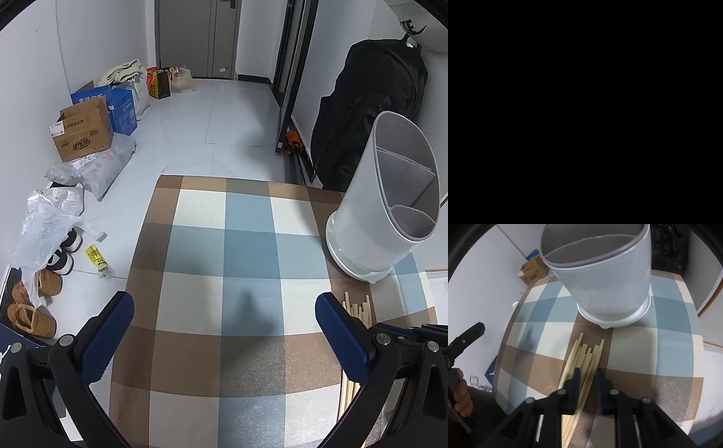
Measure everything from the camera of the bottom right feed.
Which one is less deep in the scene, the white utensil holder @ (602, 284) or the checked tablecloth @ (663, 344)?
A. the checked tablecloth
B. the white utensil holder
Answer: B
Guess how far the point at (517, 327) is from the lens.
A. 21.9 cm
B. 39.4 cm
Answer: A
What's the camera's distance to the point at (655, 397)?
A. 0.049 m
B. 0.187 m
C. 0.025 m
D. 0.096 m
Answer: D
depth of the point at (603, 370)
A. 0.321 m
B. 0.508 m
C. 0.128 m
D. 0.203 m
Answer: C
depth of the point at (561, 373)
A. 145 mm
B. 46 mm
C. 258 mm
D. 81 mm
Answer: A
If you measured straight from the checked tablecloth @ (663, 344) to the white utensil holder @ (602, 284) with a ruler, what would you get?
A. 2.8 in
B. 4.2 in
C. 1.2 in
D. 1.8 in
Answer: B
